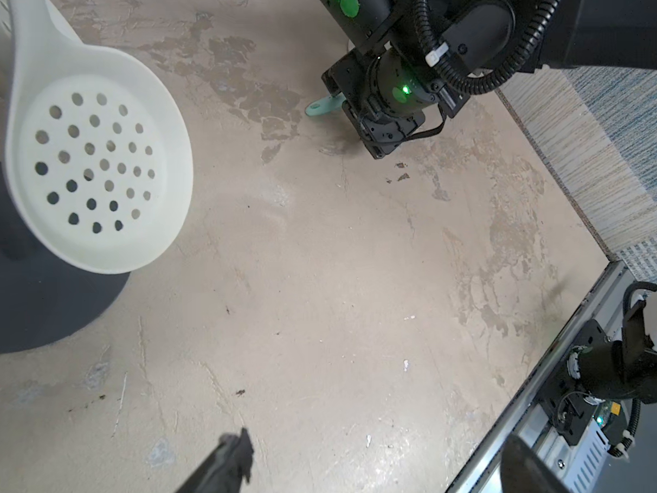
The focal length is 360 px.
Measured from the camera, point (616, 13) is 20 centimeters away.
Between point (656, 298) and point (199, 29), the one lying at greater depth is point (199, 29).
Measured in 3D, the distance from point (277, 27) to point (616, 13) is 40 centimeters.
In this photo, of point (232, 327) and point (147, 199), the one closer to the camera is point (147, 199).
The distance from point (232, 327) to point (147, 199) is 14 centimeters.
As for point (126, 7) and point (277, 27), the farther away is point (277, 27).
